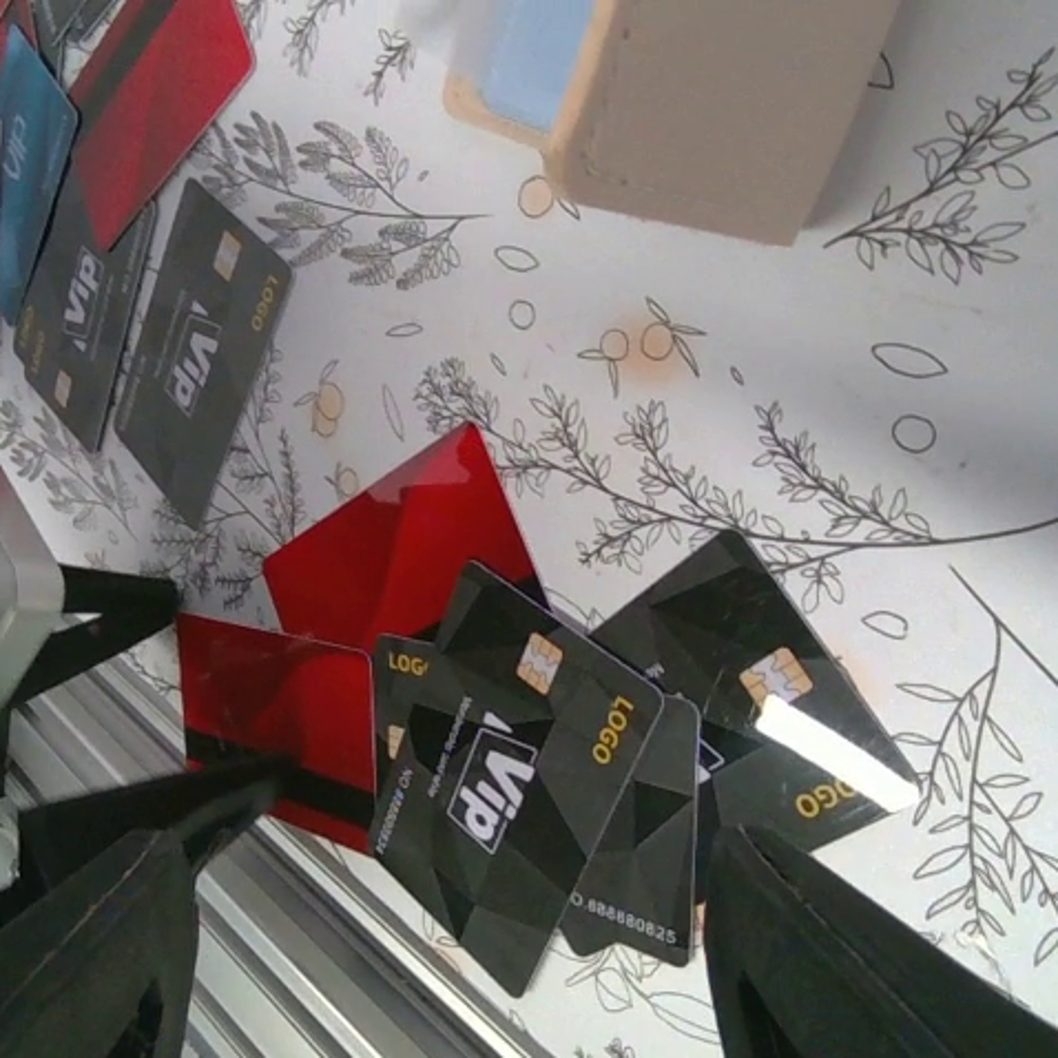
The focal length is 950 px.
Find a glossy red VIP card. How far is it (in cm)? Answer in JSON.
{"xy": [364, 576], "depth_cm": 23.2}
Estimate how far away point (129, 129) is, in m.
0.276
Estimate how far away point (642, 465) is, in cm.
17.8
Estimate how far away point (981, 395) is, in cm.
13.9
